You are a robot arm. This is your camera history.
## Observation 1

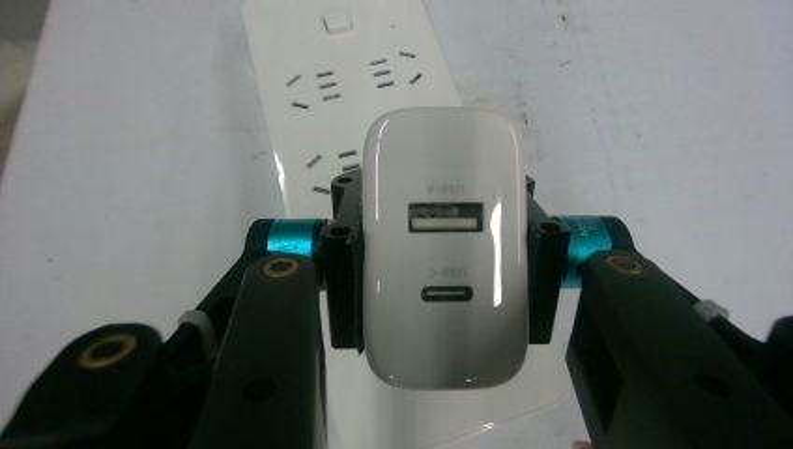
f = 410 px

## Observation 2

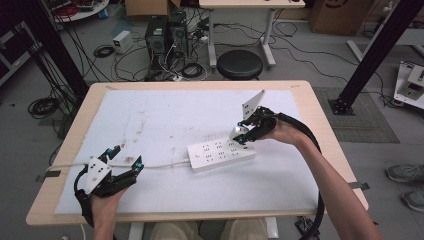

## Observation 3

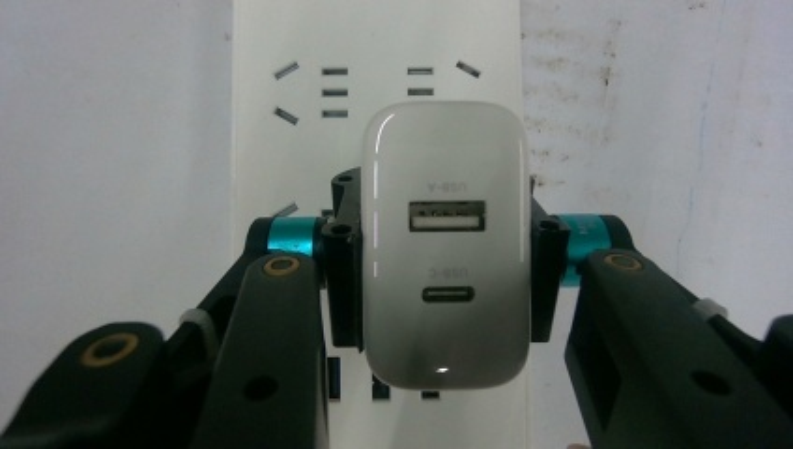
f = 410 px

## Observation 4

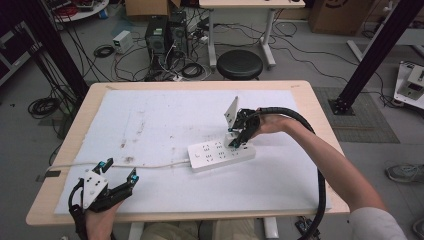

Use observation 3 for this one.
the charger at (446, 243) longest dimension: 6.3 cm
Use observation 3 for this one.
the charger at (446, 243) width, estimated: 3.6 cm
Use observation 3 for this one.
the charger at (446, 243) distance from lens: 8.7 cm
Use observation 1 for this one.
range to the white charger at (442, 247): 9.1 cm
